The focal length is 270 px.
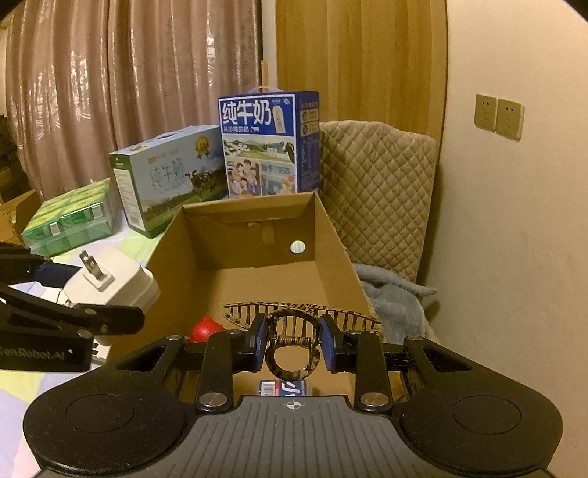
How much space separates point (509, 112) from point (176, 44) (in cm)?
151.6

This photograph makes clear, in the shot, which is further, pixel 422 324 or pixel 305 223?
pixel 422 324

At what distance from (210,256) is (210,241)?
0.097 feet

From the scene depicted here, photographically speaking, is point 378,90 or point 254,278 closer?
point 254,278

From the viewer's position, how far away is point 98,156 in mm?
1314

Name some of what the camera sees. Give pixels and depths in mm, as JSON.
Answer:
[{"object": "quilted chair", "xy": [375, 191], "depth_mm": 721}, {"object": "blue packet", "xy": [284, 388], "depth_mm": 254}, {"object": "box", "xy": [331, 235], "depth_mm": 332}, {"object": "grey cloth", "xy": [390, 294], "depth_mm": 723}, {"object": "adapter", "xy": [114, 283], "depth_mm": 152}]

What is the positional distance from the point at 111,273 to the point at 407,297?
2.316 ft

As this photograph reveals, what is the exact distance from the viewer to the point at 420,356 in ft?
0.246

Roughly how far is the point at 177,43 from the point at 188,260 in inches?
54.48

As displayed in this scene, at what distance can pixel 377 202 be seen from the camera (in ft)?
2.415

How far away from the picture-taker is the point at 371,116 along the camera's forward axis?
2.187ft

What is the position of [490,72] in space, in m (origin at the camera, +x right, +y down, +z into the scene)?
(0.493, -0.456, 0.439)

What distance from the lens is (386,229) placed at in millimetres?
776

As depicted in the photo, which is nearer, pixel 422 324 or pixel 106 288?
pixel 106 288

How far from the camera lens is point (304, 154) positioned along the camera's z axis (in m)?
0.555

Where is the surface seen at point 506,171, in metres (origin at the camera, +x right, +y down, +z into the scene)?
(0.509, -0.200, 0.492)

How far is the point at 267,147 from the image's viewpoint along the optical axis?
56.7 centimetres

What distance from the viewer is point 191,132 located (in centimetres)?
59.8
